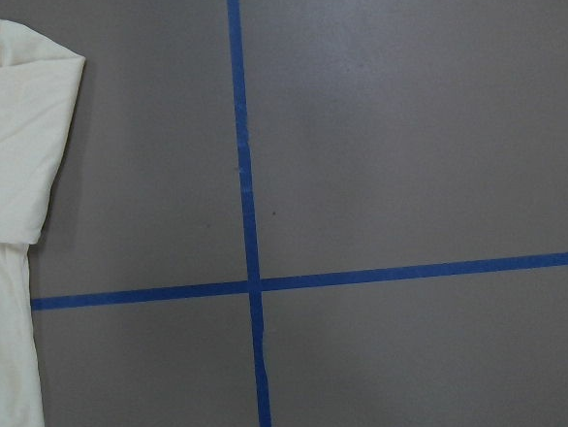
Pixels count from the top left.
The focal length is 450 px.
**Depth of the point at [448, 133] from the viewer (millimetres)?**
357

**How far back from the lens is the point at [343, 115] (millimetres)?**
363

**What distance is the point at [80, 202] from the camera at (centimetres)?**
37.4

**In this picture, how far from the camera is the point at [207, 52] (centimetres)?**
37.2

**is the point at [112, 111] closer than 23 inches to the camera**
yes

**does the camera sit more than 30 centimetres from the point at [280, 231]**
yes

